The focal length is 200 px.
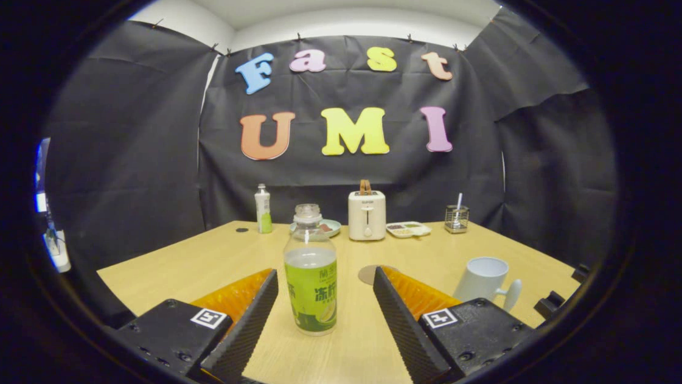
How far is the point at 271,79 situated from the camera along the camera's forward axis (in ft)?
2.886

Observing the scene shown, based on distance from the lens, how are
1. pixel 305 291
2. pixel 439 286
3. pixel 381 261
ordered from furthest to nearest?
pixel 381 261 > pixel 439 286 > pixel 305 291

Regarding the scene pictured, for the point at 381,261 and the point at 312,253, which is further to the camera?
the point at 381,261

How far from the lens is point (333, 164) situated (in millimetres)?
911

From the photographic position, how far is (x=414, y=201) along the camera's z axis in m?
0.909

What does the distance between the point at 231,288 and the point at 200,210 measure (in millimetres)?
1027

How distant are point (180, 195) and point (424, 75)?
4.940 ft

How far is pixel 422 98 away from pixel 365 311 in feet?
3.557

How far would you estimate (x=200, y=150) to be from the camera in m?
0.850

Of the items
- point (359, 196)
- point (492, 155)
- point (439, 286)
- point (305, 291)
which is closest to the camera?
point (305, 291)

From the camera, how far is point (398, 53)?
0.855 metres

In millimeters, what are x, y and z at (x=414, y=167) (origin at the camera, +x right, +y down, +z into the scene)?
(353, -133, 895)

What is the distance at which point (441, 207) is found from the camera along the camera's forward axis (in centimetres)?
90.5

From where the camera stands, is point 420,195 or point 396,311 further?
point 420,195

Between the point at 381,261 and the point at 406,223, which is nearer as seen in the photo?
the point at 381,261

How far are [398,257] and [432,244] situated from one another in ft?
0.491

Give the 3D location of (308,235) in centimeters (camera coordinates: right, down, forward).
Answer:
(-3.4, 5.2, 19.7)

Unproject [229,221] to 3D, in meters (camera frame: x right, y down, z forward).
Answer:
(-0.592, 0.182, 0.918)

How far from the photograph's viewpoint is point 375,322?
223 mm

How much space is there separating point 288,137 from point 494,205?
4.056 feet

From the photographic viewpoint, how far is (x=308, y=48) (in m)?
0.861

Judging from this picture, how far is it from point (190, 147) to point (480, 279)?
1.212 m

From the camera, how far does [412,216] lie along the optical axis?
91.1 centimetres
